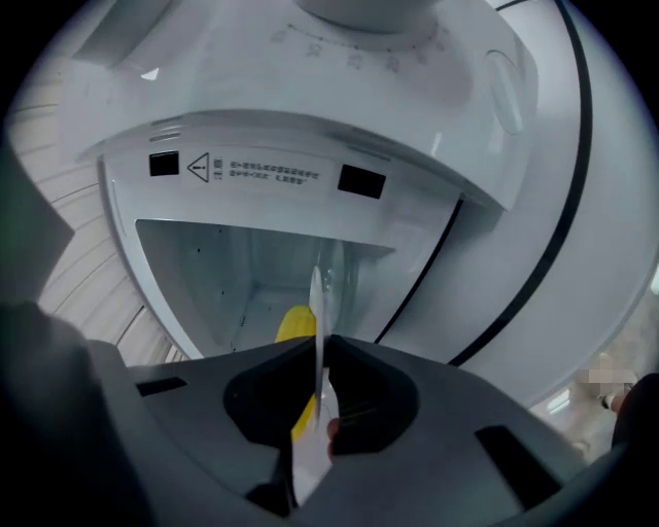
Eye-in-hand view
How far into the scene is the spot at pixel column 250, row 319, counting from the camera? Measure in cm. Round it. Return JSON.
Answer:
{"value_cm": 33}
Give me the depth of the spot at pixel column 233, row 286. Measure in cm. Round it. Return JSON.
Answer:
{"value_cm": 31}
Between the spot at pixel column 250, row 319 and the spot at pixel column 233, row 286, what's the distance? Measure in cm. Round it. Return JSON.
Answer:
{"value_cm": 9}
